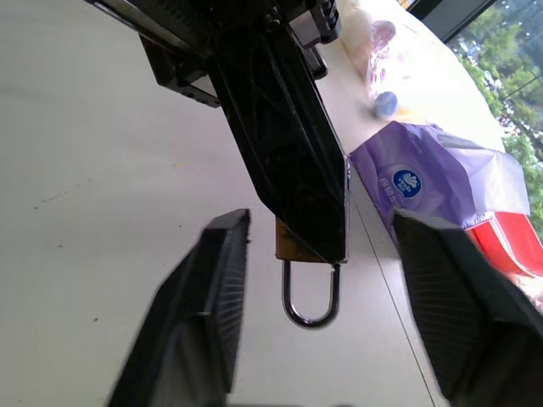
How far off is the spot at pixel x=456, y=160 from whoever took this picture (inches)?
Maybe 11.1 inches.
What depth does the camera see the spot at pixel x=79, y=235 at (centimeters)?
17.1 centimeters or so.
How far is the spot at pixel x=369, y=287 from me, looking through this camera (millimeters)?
I'd say 292 millimeters.
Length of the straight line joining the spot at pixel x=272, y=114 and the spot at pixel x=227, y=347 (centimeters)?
approx 6.4 centimeters
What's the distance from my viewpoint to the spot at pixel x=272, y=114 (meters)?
Around 0.099 meters.
